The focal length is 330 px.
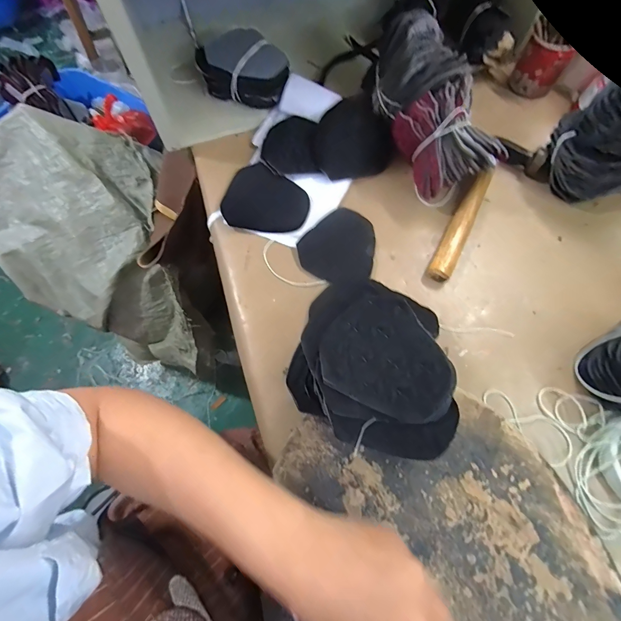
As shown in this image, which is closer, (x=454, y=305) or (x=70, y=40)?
(x=454, y=305)

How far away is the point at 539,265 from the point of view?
1.323 ft

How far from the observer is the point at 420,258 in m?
0.41

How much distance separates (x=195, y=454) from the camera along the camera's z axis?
10.16 inches

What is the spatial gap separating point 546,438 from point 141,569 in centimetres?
39.3

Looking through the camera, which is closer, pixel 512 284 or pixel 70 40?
pixel 512 284

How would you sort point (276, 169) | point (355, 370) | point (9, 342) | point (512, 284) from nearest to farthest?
1. point (355, 370)
2. point (512, 284)
3. point (276, 169)
4. point (9, 342)

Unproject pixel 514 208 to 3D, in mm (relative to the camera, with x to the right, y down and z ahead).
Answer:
(260, -131, 427)

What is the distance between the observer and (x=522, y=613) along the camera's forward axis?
0.28m

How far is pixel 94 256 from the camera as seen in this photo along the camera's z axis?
73.1cm

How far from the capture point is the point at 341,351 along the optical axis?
0.946ft

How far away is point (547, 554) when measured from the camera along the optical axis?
0.29 m

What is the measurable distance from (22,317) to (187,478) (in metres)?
1.19

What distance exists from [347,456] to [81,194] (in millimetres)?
797

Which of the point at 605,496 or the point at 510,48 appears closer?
the point at 605,496

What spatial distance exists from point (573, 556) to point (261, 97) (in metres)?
0.61

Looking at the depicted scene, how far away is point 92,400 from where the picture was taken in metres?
0.27

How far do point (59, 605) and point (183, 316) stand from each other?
0.59m

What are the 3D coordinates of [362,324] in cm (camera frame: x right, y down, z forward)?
(4.6, 1.2, 29.5)

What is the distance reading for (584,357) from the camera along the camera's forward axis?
35.2 cm

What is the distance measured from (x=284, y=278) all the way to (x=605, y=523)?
0.39 meters

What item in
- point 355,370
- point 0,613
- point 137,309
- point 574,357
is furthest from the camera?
point 137,309

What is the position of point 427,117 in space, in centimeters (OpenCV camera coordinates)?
(13.0, -21.5, 37.1)
